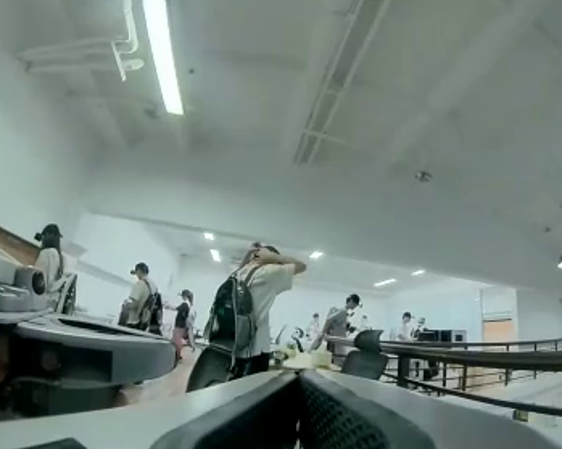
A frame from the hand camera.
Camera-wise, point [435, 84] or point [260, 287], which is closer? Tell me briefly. Point [260, 287].
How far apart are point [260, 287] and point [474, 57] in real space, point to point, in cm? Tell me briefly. 284 centimeters or so.
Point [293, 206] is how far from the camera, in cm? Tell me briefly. Approximately 333 centimeters.
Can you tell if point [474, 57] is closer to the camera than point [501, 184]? Yes
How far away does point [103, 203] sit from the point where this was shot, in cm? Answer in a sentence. Its depth is about 303 centimeters.
